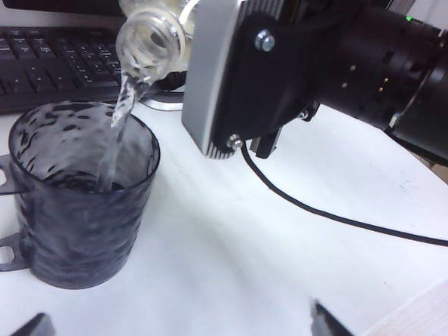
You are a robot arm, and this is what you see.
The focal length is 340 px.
- side shift to align with the keyboard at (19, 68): 17.5 cm to the left
- lateral gap from the gripper to the cup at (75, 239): 6.0 cm to the left
- the keyboard distance from viewpoint: 32.4 cm
- the cup distance from viewpoint: 17.2 cm
